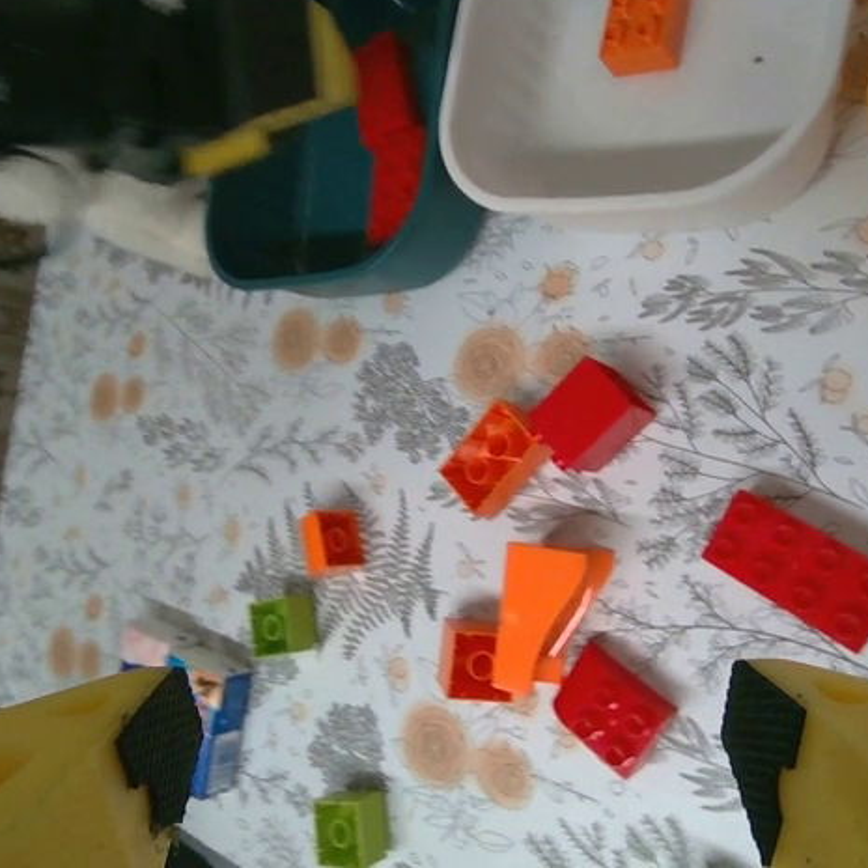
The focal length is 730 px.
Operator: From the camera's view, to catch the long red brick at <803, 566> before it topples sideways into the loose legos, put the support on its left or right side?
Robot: left
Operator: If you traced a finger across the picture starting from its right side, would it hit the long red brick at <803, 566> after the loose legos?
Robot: no
